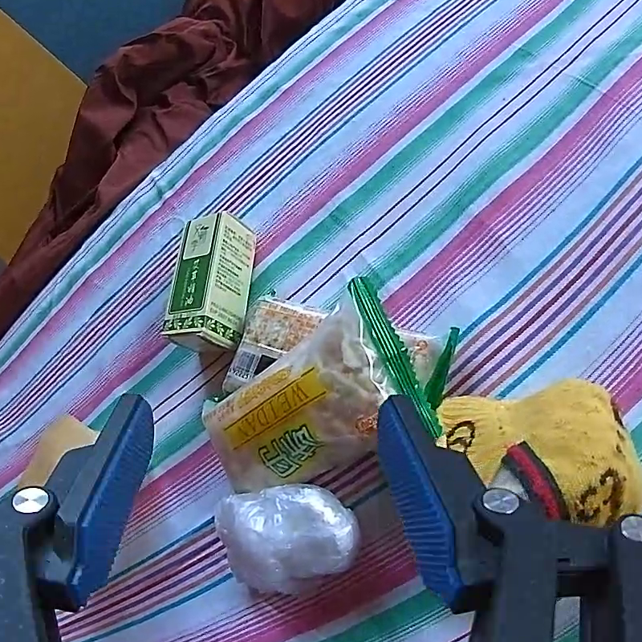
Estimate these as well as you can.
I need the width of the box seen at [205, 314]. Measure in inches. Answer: 1.6
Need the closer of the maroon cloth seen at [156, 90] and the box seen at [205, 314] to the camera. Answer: box
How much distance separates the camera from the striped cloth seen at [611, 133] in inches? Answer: 7.2
